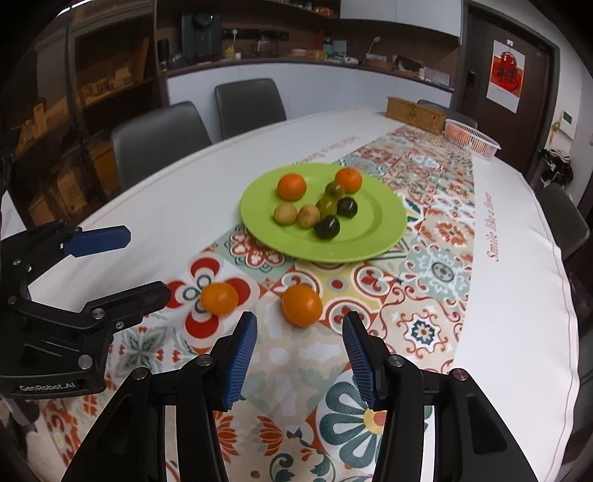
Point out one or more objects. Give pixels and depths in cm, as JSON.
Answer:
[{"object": "wicker box", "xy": [415, 113], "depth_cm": 71.6}, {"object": "green plate", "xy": [374, 237], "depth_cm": 25.1}]

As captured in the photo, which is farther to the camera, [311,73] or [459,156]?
[311,73]

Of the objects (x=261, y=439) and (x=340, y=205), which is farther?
(x=340, y=205)

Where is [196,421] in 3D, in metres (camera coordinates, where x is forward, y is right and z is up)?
(0.046, -0.028, -0.045)

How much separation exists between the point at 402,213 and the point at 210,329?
0.264 m

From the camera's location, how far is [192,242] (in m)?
0.263

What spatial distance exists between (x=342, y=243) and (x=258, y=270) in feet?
0.309

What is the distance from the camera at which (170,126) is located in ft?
2.155

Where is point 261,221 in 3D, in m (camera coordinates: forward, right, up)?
(0.266, -0.046, 0.040)

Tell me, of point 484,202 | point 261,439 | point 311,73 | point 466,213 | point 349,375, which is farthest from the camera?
point 311,73

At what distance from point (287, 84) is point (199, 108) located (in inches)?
24.09

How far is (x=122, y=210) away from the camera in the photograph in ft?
1.057

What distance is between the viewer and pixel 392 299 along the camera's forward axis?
0.697 ft

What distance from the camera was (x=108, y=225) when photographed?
11.52 inches

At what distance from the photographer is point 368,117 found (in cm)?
76.3

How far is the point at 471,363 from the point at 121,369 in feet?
1.112

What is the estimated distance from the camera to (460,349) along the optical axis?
0.170 metres

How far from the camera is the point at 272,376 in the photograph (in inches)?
6.37
